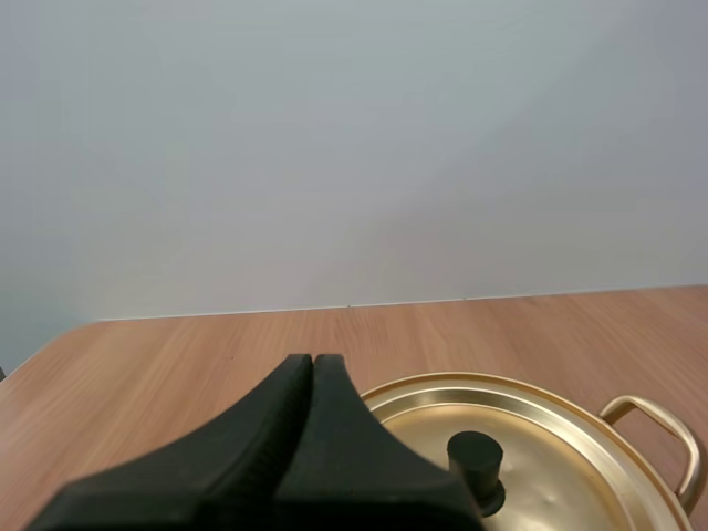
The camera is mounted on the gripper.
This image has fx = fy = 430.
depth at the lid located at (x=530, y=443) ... 9 in
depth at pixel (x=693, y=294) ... 19 in
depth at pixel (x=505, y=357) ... 16 in
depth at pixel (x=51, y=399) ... 15 in
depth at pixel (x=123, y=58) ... 16 in
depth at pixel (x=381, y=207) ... 18 in
